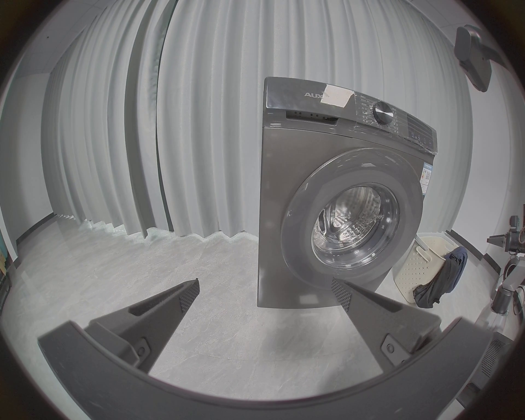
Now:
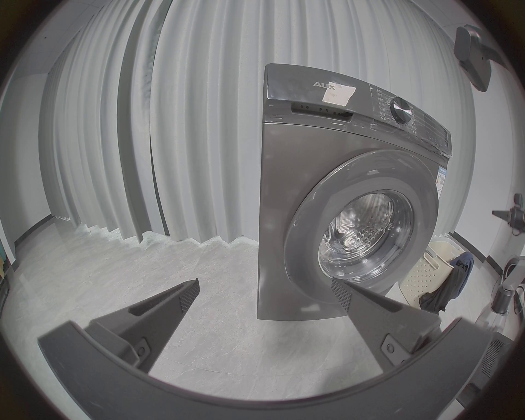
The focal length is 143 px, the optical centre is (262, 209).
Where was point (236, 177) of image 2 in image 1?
[238, 176]
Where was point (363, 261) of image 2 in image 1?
[355, 251]
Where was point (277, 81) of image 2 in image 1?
[274, 92]
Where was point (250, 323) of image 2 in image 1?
[250, 311]
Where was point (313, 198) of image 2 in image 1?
[304, 189]
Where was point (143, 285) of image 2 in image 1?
[148, 277]
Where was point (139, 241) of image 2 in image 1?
[144, 237]
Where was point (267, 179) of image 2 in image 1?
[266, 174]
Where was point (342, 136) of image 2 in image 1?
[328, 137]
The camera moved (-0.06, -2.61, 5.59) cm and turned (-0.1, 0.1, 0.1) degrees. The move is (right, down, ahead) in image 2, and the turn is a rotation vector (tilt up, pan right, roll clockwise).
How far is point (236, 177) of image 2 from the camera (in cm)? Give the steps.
Match in image 1: (238, 176)
Lens distortion: small
With the camera's turn undone = (238, 176) rotated by (0.1, -0.1, -0.1) degrees = (238, 176)
Parallax in x = 238 - 236 = 2 px, too small to triangulate
Estimated depth: about 86.5 cm
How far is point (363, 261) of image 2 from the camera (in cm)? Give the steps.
Match in image 1: (355, 251)
Lens distortion: too large to triangulate
Estimated depth: about 42.0 cm
